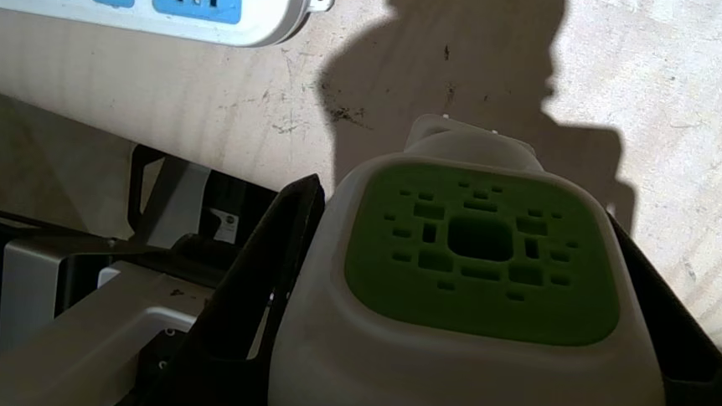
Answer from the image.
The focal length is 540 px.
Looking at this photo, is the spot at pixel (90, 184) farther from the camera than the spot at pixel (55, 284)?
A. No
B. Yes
B.
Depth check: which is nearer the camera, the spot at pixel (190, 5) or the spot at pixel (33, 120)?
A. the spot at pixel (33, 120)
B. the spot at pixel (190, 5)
B.
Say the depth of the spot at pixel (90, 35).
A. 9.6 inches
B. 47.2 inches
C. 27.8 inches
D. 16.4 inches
A.
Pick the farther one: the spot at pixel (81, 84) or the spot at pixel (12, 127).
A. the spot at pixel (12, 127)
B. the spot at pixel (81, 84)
A.
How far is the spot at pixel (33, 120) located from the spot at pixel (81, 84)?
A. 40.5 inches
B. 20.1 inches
A.
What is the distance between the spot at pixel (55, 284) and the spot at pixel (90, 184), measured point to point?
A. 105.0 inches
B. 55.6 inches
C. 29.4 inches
C.
